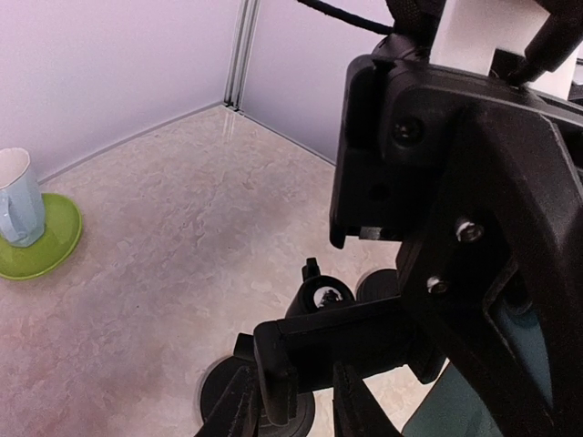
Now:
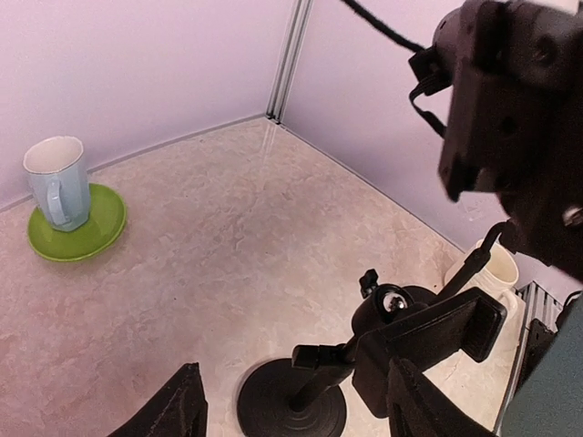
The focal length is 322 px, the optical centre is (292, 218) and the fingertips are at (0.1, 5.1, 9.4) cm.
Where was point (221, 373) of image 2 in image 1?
[192, 381]
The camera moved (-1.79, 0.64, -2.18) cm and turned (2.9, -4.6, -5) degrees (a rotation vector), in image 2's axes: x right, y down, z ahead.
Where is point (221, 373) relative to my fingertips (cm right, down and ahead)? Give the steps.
Same point in image 1: (192, 381)
Lens distortion: too large to triangulate
Depth by eye ~ 30.3 cm
Right of the camera ~ -7.3 cm
Down from the camera ~ 16.1 cm
From the fingertips = (right, down, depth) - fingertips = (-7.3, 16.1, 30.3) - (0.1, 5.1, 9.4) = (-7.4, 11.0, 20.9) cm
Between the fingers? no
